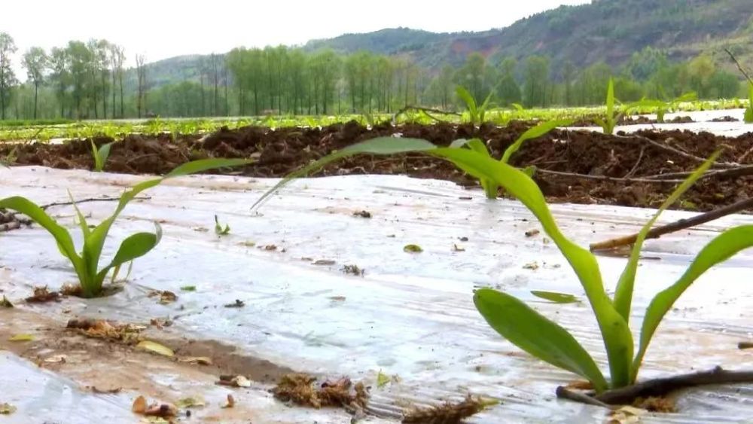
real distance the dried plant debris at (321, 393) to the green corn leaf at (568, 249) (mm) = 176
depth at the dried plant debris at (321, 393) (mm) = 674
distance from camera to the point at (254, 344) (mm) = 755
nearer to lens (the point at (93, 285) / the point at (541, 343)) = point at (541, 343)
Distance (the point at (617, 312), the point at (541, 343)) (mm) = 50
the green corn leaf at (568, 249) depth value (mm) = 648
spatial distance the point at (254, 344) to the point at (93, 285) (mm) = 176
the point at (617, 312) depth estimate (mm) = 659
